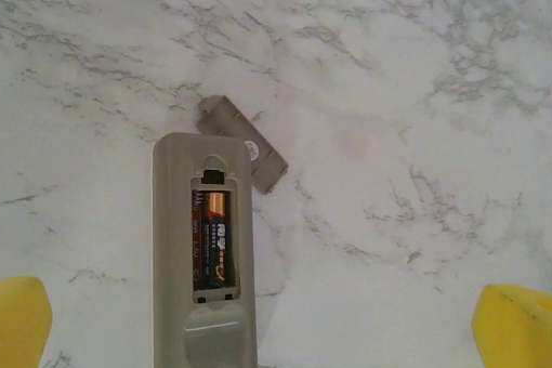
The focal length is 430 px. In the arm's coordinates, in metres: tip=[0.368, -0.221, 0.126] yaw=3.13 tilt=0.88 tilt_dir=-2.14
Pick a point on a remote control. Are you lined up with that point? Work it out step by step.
Remote control: pixel (173, 271)
Where the gripper would land if lowered straight down: (126, 278)
Offset right in the image ≈ 0.015 m
Offset up in the image ≈ 0.004 m
Image right, in the arm's axes = (cos(yaw), sin(yaw)) = (cos(3.13), sin(3.13)) = (-1.000, 0.012)
Image up, in the arm's axes = (-sin(yaw), cos(yaw)) = (-0.012, -1.000)
Move = offset right × image right + offset up × image up = 0.015 × (-1.000, 0.012) + 0.004 × (-0.012, -1.000) = (-0.015, -0.004) m
Goal = tip + move = (0.368, -0.221) + (-0.015, -0.004) = (0.353, -0.225) m
Distance to move = √((-0.015)² + (-0.004)²) = 0.016 m
Lined up (within 0.02 m)? 0.016 < 0.02, so yes
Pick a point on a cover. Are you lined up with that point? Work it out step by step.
Cover: pixel (265, 161)
Where the gripper would land if lowered straight down: (126, 278)
Offset right in the image ≈ 0.072 m
Offset up in the image ≈ 0.063 m
Image right, in the arm's axes = (cos(yaw), sin(yaw)) = (cos(3.13), sin(3.13)) = (-1.000, 0.012)
Image up, in the arm's axes = (-sin(yaw), cos(yaw)) = (-0.012, -1.000)
Move = offset right × image right + offset up × image up = 0.072 × (-1.000, 0.012) + 0.063 × (-0.012, -1.000) = (-0.073, -0.062) m
Goal = tip + move = (0.368, -0.221) + (-0.073, -0.062) = (0.295, -0.283) m
Distance to move = √((-0.073)² + (-0.062)²) = 0.096 m
Lined up (within 0.02 m)? 0.096 ≥ 0.02, so no
